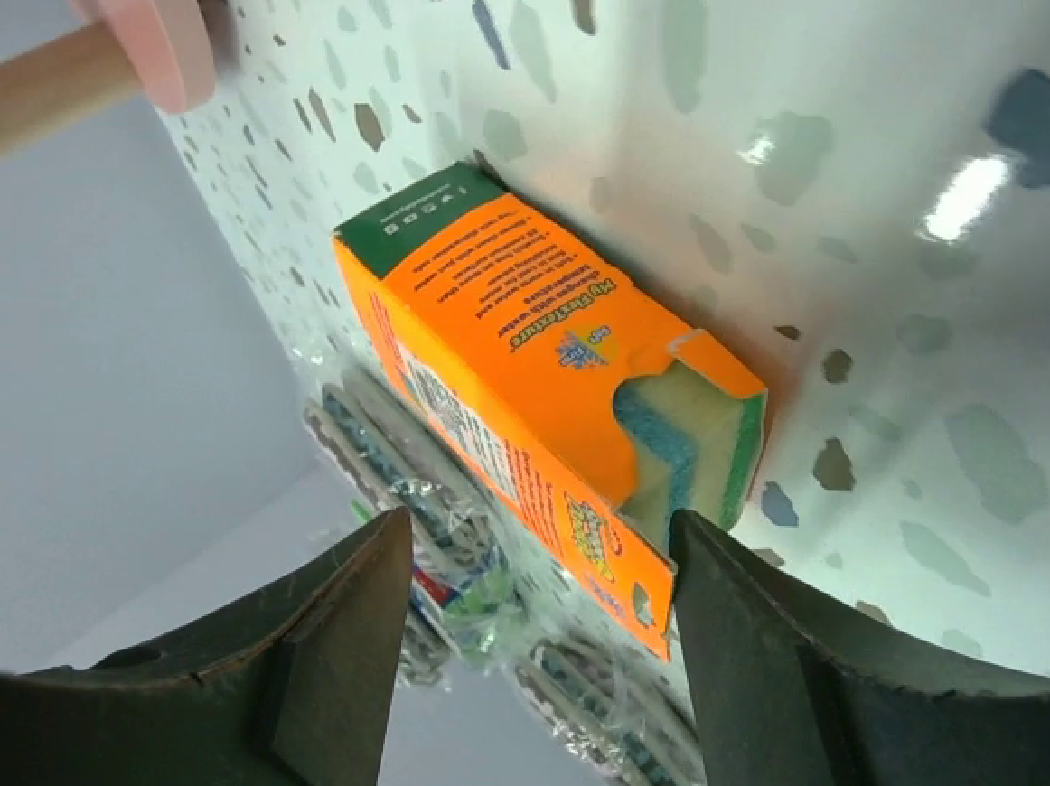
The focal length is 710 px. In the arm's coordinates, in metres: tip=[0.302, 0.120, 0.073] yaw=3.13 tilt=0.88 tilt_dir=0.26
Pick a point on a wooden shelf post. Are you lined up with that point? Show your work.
Wooden shelf post: at (44, 87)
Where the gripper would land if it went straight down: (577, 495)
Gap right in the picture ~ -0.311 m
Gap up in the picture ~ -0.057 m, after correcting for the viewing angle (in raw pixels, the point is above the landing spot)
Picture right, in the arm's axes = (cos(yaw), sin(yaw)) = (cos(3.13), sin(3.13)) = (-1.000, 0.012)
Picture up, in the arm's axes = (-sin(yaw), cos(yaw)) = (-0.012, -1.000)
Move = gap right * picture right + gap up * picture up = -0.311 * (-1.000, 0.012) + (-0.057) * (-0.012, -1.000) = (0.312, 0.053) m
Goal = tip + move = (0.302, 0.120) + (0.312, 0.053) = (0.614, 0.173) m
Length of the move = sqrt(0.312**2 + 0.053**2) = 0.316 m
Lined up (within 0.02 m)? 0.316 >= 0.02, so no
